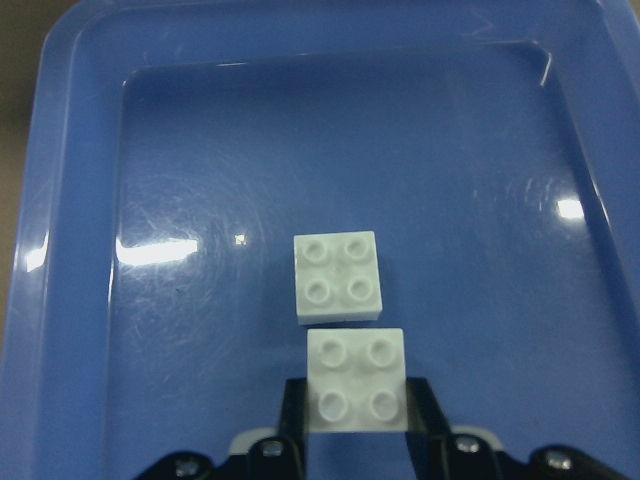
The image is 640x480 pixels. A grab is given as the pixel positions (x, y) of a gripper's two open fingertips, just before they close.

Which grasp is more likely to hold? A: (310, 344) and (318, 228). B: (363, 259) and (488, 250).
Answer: A

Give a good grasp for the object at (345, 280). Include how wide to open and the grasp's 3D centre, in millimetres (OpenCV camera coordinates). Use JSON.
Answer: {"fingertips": [[271, 285], [399, 281]], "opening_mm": 53, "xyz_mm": [4, 19, 191]}

